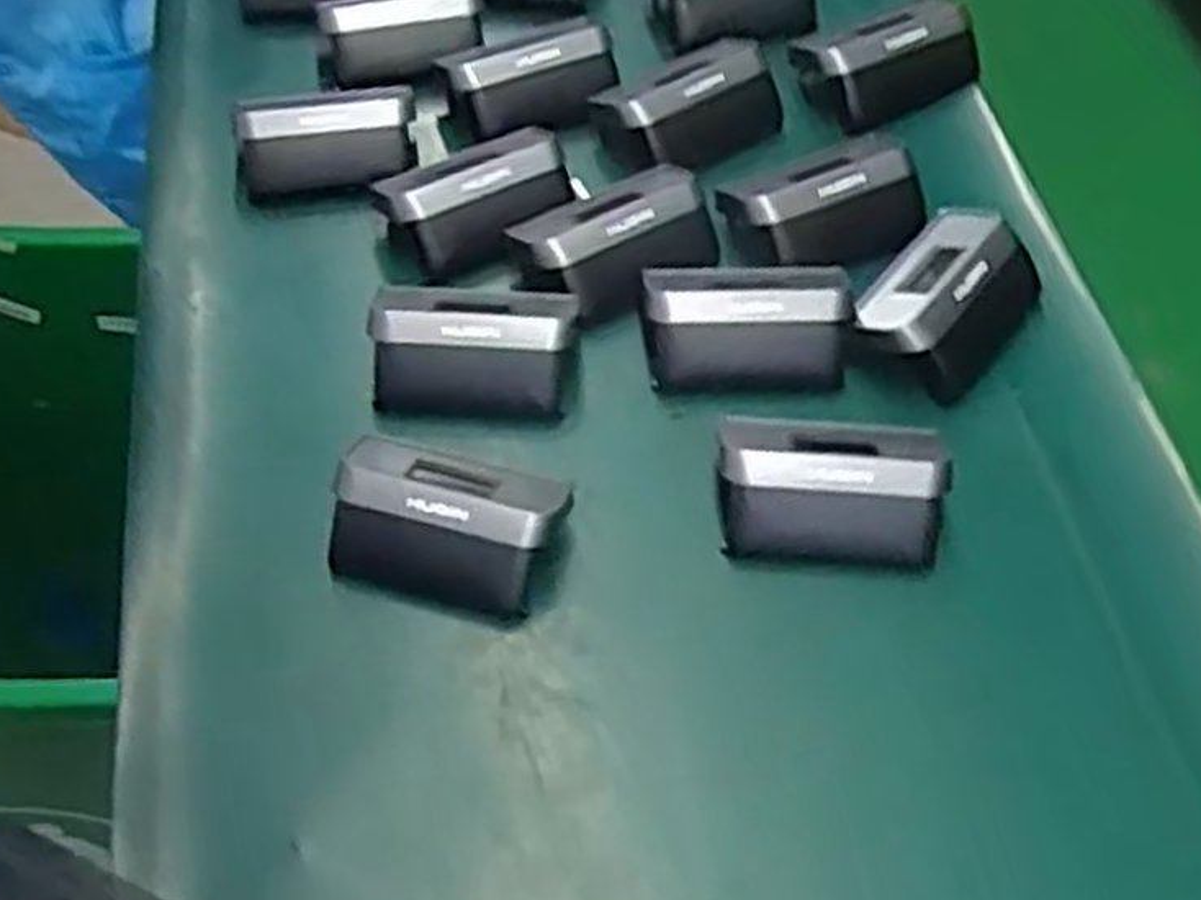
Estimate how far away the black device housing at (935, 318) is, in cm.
46.6
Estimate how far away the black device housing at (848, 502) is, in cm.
42.4
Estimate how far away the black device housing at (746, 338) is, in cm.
46.6
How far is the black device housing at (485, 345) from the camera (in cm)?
46.0
